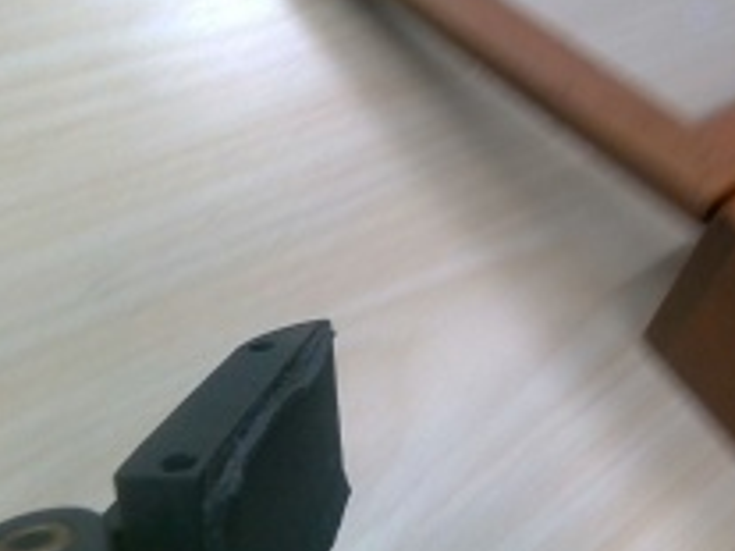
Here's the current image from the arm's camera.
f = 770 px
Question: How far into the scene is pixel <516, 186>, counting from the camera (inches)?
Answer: 8.1in.

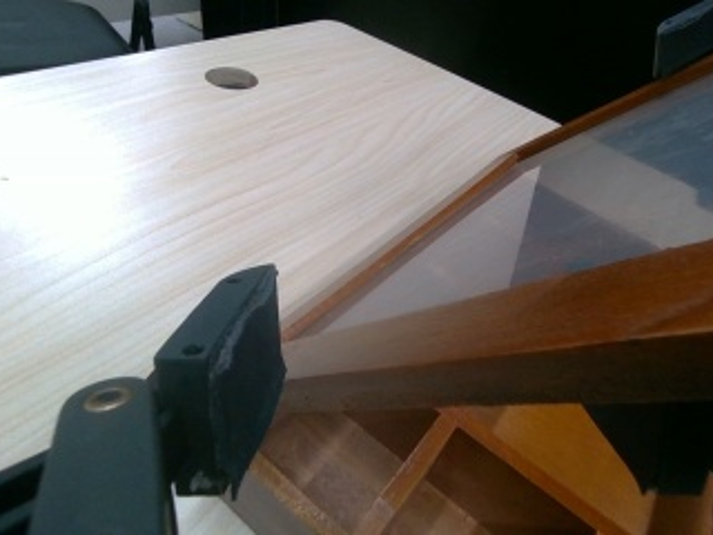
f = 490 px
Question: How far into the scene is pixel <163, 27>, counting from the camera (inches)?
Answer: 65.9in.

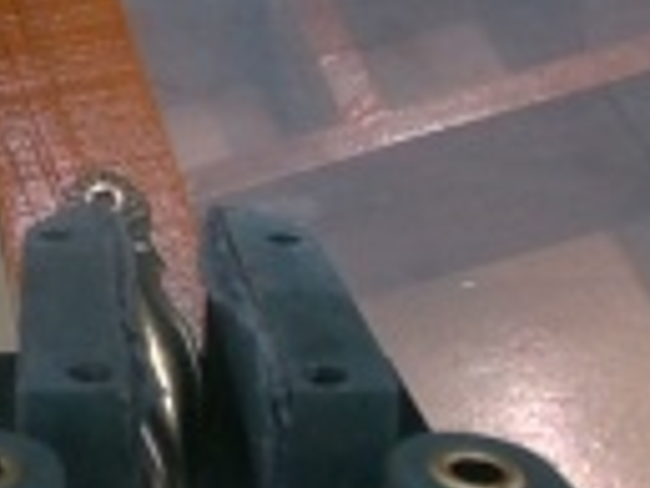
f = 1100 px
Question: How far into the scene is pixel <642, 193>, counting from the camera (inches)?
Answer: 7.1in.

